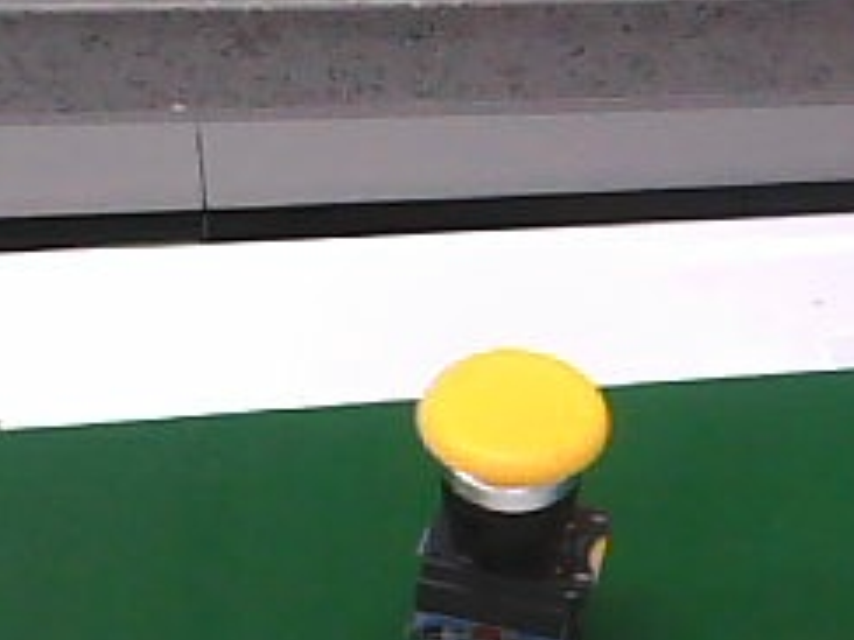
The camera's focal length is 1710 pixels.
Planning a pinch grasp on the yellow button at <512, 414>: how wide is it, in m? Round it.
0.04 meters.
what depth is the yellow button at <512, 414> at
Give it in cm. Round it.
33 centimeters.
